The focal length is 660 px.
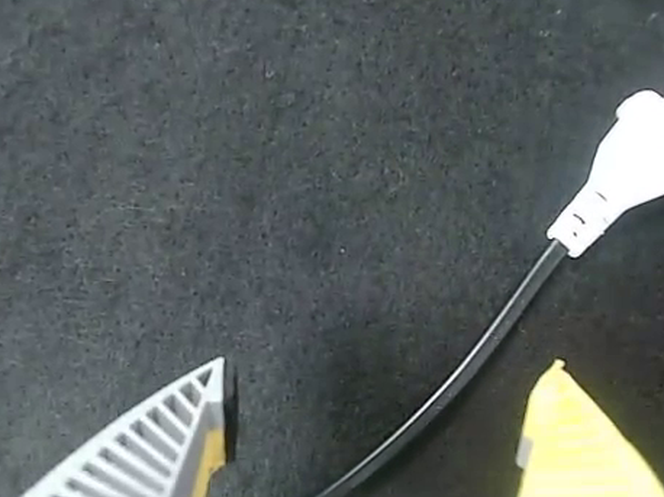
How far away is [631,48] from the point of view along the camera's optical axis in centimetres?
17.7

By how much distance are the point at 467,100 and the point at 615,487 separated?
0.108 m

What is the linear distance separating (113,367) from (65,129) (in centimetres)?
6.2

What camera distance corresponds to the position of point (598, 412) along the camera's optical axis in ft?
0.344

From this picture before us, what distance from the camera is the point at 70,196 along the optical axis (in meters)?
0.163

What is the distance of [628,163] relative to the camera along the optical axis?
16.2 centimetres

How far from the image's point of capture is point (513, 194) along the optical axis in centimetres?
17.0

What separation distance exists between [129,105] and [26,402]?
0.079 meters

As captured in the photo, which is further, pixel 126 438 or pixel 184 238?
pixel 184 238

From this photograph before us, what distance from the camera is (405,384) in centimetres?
16.2

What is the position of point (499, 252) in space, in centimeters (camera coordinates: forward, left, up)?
(16.8, -4.1, -0.1)

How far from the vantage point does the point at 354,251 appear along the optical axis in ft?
0.543

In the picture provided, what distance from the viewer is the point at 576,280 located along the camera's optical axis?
0.168 m

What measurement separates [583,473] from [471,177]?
92 mm

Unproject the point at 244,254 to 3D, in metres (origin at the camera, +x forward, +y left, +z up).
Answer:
(0.164, 0.022, -0.001)

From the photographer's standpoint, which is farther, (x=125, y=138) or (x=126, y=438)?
(x=125, y=138)

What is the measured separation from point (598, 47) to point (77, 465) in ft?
0.514

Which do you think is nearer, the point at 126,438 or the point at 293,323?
the point at 126,438

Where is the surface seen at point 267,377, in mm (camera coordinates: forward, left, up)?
(160, 16, -32)

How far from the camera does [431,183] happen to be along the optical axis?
0.169m

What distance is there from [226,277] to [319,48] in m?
0.063
